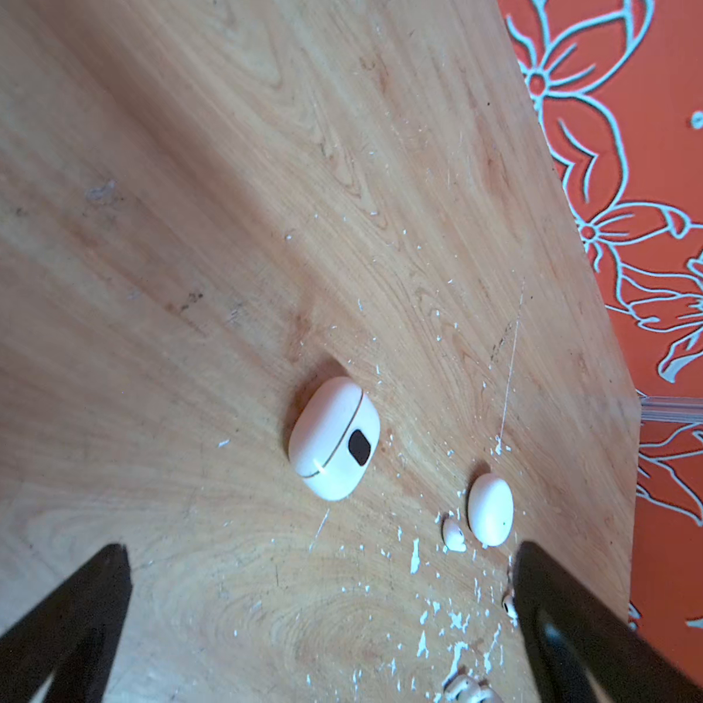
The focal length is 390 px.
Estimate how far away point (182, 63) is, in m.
0.171
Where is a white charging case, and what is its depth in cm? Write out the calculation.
Pixel: (334, 440)
Edges: (306, 484), (365, 392)
Size in the image = √((365 − 306)² + (484 − 392)²) = 109 px
Actual size ≈ 5.2 cm
Depth = focal length × actual size ÷ size in the image = 390 × 5.2 ÷ 109 = 18.6 cm
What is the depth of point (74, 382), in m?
0.137
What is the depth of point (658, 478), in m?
0.768
